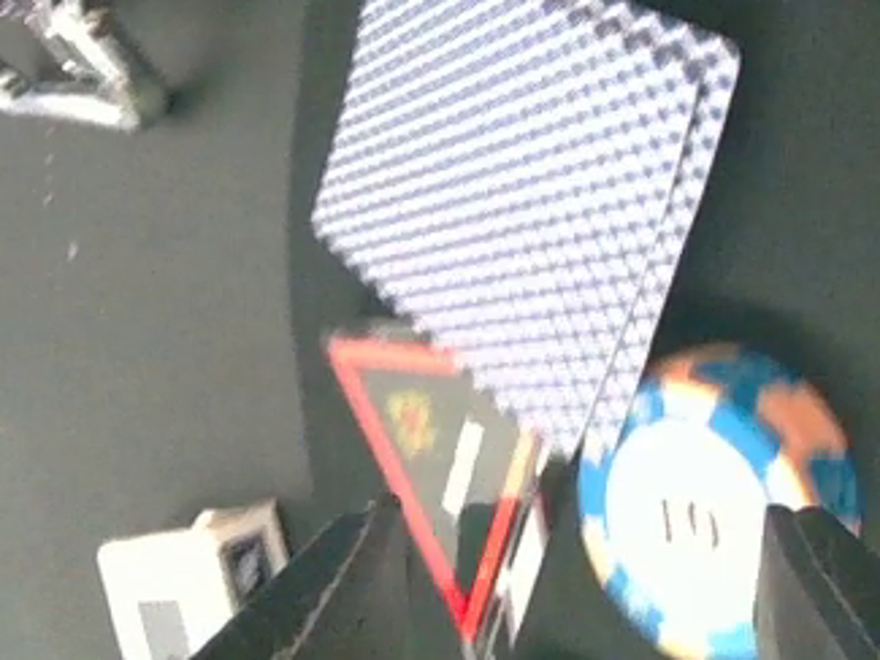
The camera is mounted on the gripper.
[request] so is the blue-white-orange round chip at (729, 434) left of the tool tip or what
Reply YES or NO.
[reply] NO
[request] How far ahead of your fingertips is the blue-white-orange round chip at (729, 434), counting only the way the gripper faces? [m] No need to be exact.
[reply] 0.04 meters
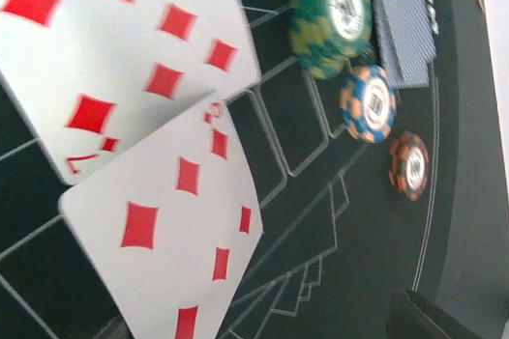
[request] so is the playing card at (175, 264) left of the tool tip or what
Reply YES or NO.
[reply] YES
[request] How far ahead of your fingertips is the playing card at (175, 264), counting only the way the gripper faces? [m] No need to be exact.
[reply] 0.01 meters
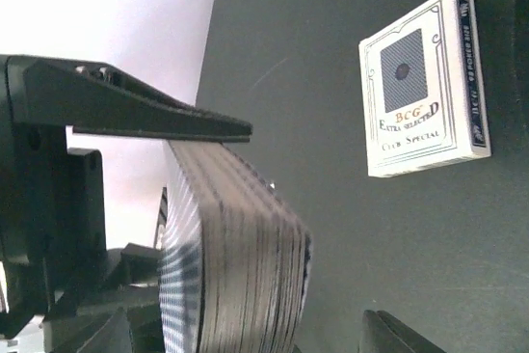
[request] so is the white card box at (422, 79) left of the tool tip or what
Reply YES or NO.
[reply] NO
[request] How far ahead of your fingertips is the white card box, counting only the way the gripper faces? [m] No need to be exact.
[reply] 0.14 meters
